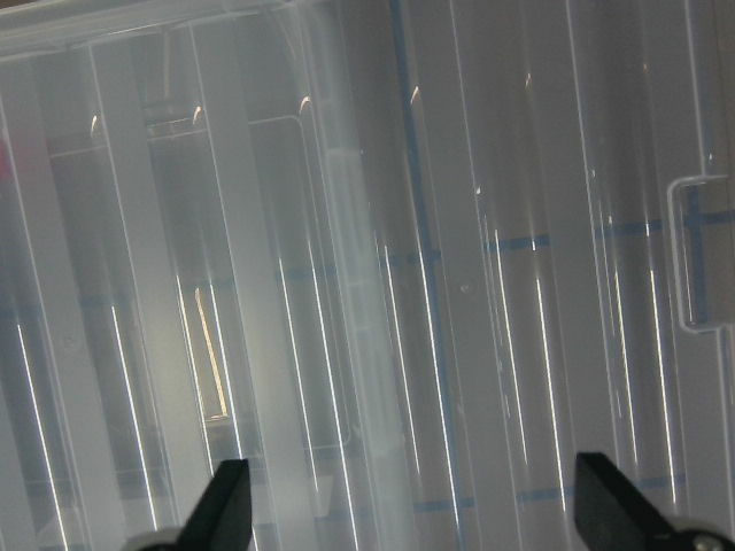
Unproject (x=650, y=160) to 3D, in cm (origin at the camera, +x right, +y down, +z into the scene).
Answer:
(24.3, -10.0, 46.2)

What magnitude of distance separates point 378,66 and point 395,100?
0.107 ft

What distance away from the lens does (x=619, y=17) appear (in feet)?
1.47

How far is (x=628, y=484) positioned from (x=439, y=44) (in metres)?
0.41

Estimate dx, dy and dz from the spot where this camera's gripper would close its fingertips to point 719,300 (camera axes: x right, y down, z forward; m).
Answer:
(0.298, -0.036, 0.312)

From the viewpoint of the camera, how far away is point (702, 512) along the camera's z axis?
1.624 feet

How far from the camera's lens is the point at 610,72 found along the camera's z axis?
0.46m

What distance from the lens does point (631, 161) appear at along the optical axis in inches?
18.22

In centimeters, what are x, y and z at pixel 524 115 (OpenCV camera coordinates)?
(13.4, -13.9, 46.2)

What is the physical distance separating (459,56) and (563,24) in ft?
0.30

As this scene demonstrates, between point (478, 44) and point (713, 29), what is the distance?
0.20m

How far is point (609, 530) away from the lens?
0.12m

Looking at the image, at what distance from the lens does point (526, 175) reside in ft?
1.54

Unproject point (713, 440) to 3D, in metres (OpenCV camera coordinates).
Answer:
(0.315, 0.151, 0.486)

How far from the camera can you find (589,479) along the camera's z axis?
134 millimetres

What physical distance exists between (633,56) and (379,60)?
0.22 m

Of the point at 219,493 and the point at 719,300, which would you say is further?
the point at 719,300

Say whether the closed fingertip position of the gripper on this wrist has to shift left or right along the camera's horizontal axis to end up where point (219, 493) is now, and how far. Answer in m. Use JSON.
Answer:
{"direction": "left", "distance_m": 0.047}

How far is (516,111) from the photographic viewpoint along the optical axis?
0.46m

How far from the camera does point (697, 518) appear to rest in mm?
496

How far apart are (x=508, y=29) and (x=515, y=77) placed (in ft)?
0.13
